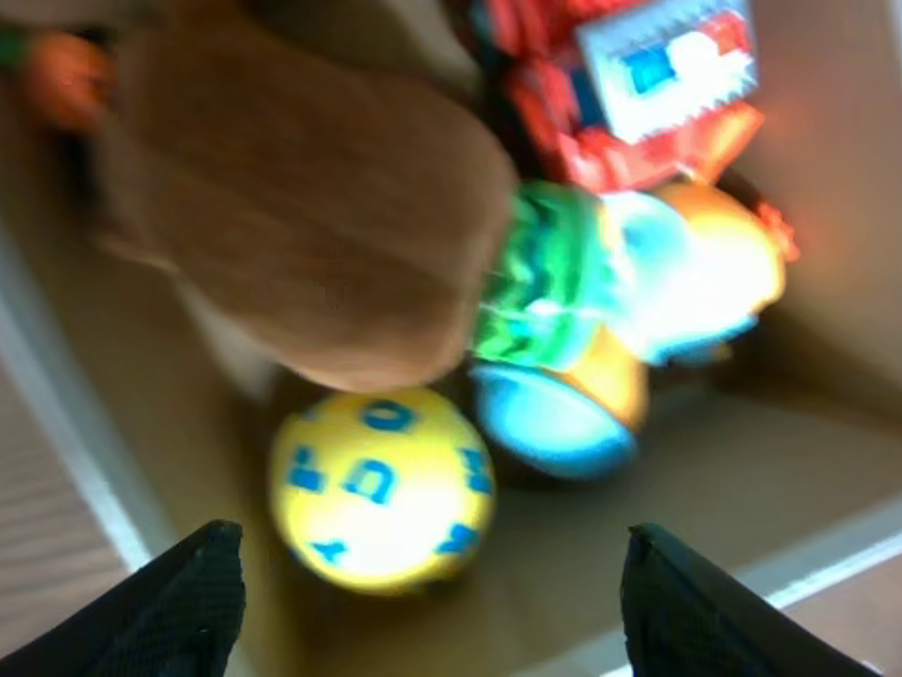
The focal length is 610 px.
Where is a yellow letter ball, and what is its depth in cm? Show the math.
Position in the image: (378, 472)
Edge pixels: (271, 491), (493, 491)
Span in pixels = 493 - 271 = 222 px
Physical span ≈ 6.3 cm
Depth = focal length × physical span / span in pixels = 610 × 6.3 / 222 = 17.3 cm
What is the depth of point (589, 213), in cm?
14.8
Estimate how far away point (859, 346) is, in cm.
16.8
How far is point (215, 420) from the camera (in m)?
0.187
